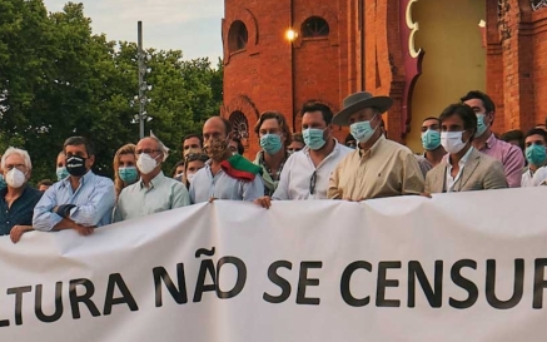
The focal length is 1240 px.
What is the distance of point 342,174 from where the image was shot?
882cm

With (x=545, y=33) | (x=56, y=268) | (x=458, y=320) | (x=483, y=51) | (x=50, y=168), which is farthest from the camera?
(x=50, y=168)

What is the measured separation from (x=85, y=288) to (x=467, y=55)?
63.5 feet

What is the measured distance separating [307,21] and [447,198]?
81.0 ft

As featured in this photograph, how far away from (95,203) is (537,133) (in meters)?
3.60

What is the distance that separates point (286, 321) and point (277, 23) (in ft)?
80.1

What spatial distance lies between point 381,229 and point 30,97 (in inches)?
1678

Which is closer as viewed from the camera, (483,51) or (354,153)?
(354,153)

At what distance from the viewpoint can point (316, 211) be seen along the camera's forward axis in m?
8.65

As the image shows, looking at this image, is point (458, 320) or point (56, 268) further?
point (56, 268)

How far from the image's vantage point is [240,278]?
8880 millimetres

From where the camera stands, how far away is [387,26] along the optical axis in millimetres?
28136

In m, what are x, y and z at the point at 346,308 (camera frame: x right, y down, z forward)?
(0.49, 0.93, 8.42)

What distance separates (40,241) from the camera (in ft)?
31.9

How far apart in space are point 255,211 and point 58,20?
48096mm

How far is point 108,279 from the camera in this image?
9.38 meters

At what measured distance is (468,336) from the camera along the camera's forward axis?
25.9 feet

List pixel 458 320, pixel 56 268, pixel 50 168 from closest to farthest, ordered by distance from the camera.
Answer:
1. pixel 458 320
2. pixel 56 268
3. pixel 50 168

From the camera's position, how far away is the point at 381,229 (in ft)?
27.4

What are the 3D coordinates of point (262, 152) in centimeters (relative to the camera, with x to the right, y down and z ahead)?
(-10, -16, 1050)

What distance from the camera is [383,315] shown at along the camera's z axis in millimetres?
8259

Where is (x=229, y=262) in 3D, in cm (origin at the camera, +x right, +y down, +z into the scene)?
(-32, 66, 895)

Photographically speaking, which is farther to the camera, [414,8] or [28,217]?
[414,8]
